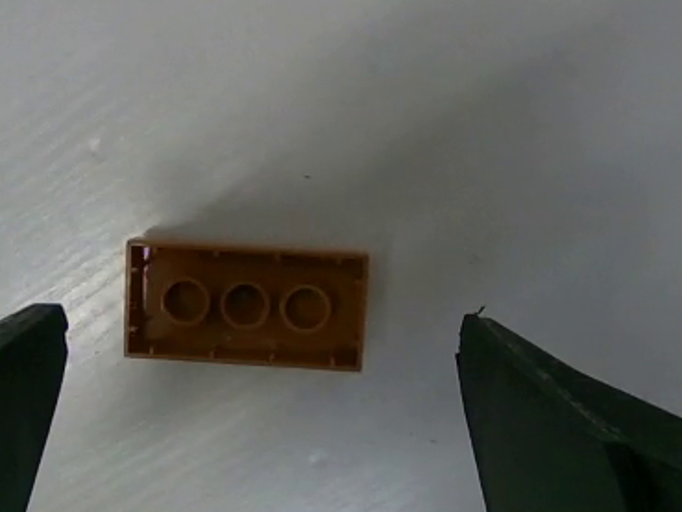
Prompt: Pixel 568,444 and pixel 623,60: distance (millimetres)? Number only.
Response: 137

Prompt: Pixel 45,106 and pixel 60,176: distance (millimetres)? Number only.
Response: 19

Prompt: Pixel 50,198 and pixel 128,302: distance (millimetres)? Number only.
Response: 38

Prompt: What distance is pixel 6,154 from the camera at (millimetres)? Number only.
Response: 193

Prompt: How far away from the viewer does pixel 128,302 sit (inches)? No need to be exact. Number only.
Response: 7

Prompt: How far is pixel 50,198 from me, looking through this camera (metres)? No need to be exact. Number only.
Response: 0.20

